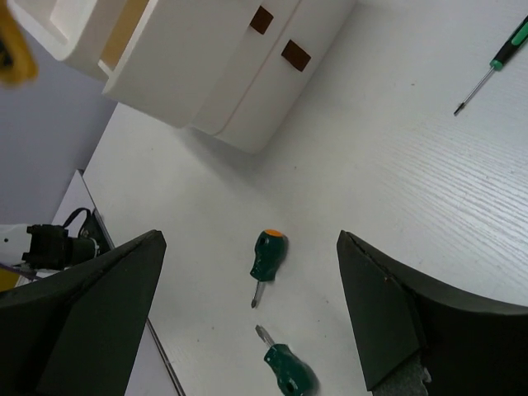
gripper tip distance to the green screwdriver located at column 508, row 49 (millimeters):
294
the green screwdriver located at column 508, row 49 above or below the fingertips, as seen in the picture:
above
